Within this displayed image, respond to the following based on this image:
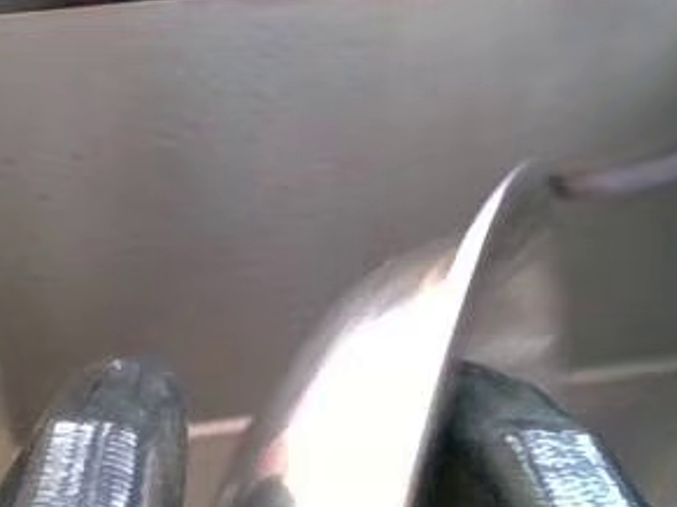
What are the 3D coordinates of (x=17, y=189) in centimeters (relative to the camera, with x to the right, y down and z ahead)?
(-13.0, -2.6, 36.5)

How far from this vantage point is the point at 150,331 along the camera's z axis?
411 millimetres

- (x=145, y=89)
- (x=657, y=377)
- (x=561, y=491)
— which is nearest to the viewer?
(x=561, y=491)

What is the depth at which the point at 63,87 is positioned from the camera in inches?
13.90

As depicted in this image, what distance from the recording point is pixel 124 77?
0.36 meters

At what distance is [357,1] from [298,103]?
45mm

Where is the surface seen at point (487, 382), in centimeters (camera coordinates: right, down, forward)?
(1.4, 1.2, 8.7)

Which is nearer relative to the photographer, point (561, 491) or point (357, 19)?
point (561, 491)

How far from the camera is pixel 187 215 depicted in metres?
0.39

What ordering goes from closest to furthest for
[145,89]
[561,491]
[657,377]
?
[561,491] < [145,89] < [657,377]

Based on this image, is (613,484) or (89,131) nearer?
(613,484)

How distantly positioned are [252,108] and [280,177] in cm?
3.3

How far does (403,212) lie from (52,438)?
355 millimetres

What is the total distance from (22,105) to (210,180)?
0.08 m

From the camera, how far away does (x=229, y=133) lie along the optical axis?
380 mm

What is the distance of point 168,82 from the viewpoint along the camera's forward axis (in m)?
0.36

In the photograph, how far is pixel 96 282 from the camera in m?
0.39

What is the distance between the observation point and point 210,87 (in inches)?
14.55

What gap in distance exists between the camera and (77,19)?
343 mm

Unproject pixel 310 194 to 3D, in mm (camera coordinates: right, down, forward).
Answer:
(-13, -25, 403)

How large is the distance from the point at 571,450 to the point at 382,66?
1.069ft

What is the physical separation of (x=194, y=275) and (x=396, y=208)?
94mm

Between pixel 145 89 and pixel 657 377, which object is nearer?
pixel 145 89
